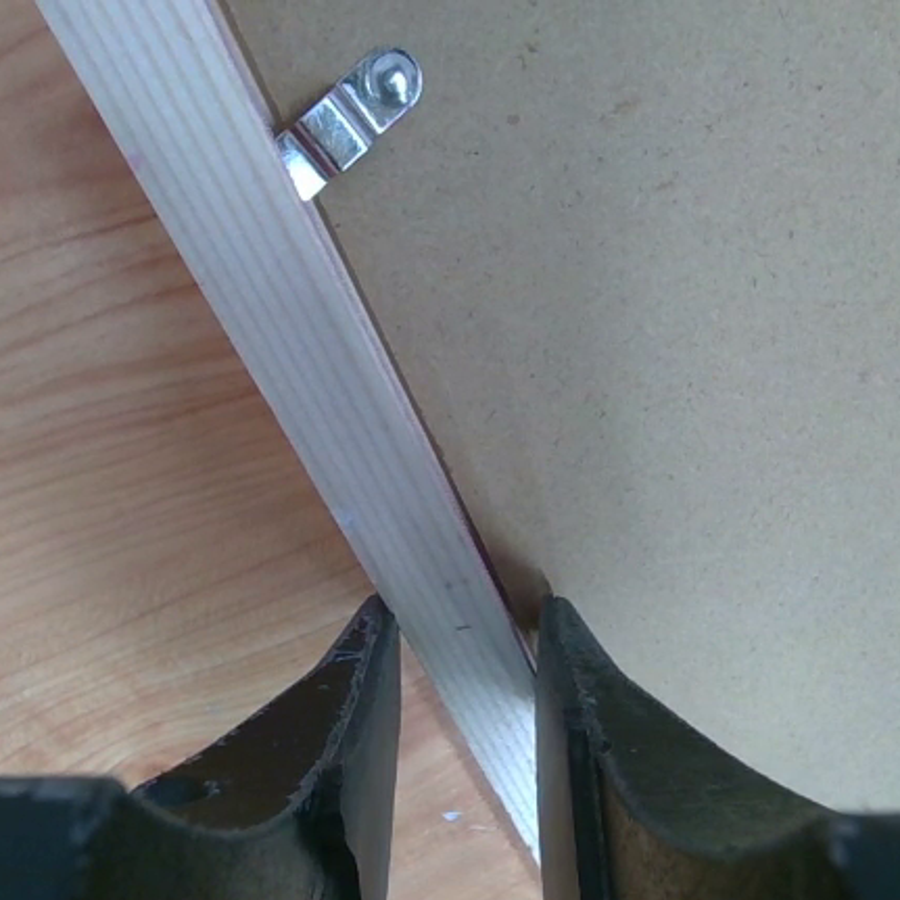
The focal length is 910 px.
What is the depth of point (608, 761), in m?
0.083
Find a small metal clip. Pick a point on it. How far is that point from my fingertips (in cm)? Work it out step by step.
Where the fingertips would meet: at (469, 615), depth ≈ 14.9 cm
Small metal clip: at (347, 120), depth ≈ 11.2 cm
Ahead = object depth - fingertip depth = 11.2 - 14.9 = -3.7 cm
Right of the fingertips ≈ -1.5 cm
Down from the fingertips ≈ -6.6 cm
Distance = sqrt(ahead^2 + right^2 + down^2) = sqrt((-3.7)^2 + (-1.5)^2 + (-6.6)^2) = 7.7 cm
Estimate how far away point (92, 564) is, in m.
0.141
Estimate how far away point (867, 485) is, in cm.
15.3
